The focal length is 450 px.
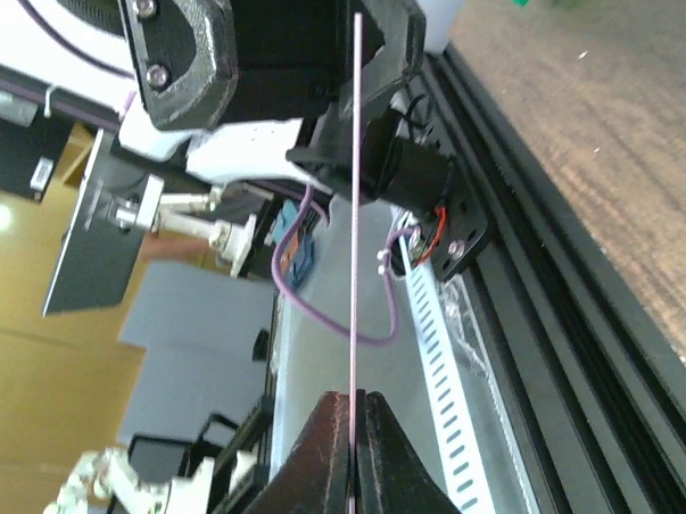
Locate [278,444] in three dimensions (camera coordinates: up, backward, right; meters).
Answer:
(-0.269, -0.637, -0.093)

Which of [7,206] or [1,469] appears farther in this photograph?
[7,206]

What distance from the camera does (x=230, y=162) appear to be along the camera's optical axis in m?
0.457

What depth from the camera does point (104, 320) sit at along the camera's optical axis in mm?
3265

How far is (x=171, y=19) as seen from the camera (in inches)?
5.61

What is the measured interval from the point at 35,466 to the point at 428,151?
3.363m

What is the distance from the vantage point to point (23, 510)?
2.629 m

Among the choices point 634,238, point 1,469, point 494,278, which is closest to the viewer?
point 634,238

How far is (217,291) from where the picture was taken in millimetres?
3824

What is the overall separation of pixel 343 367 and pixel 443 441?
0.213 meters

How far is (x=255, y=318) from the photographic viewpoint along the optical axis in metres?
3.799

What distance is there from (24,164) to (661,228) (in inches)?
35.86

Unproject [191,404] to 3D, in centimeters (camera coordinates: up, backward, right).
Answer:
(-106.3, -319.4, -109.2)

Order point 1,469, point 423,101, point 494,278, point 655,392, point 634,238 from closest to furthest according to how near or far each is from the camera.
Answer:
point 655,392 < point 634,238 < point 494,278 < point 423,101 < point 1,469

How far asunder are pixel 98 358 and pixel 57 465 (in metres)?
0.696

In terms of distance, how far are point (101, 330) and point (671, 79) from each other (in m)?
3.616

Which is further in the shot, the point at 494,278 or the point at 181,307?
the point at 181,307

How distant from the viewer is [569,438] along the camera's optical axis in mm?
230

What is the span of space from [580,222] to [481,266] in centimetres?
8.5

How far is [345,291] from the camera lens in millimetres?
588

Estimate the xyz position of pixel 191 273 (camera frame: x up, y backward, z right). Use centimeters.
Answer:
(-14.4, -387.4, -132.0)

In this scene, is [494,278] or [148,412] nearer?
[494,278]

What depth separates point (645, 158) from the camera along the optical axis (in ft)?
0.795
